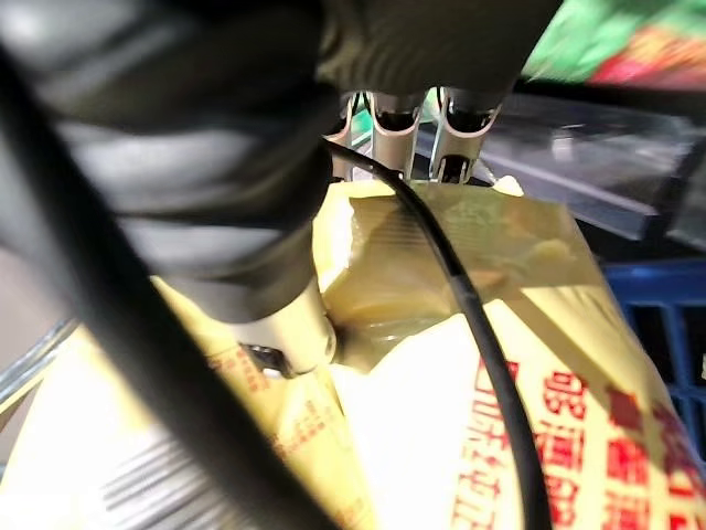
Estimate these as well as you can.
From the camera's viewpoint, is the spot at pixel [564, 510] closer in than the spot at pixel [302, 432]? -> yes
For the spot at pixel [296, 289] and the spot at pixel [246, 454], whose distance to the camera is larger? -> the spot at pixel [296, 289]
The spot at pixel [510, 336] vs the spot at pixel [459, 129], which is nearer the lens? -> the spot at pixel [510, 336]
Camera distance of the spot at pixel [473, 25]? -> 61mm
Calculate the distance from the spot at pixel [473, 25] to the spot at pixel [296, 289]. -> 69mm
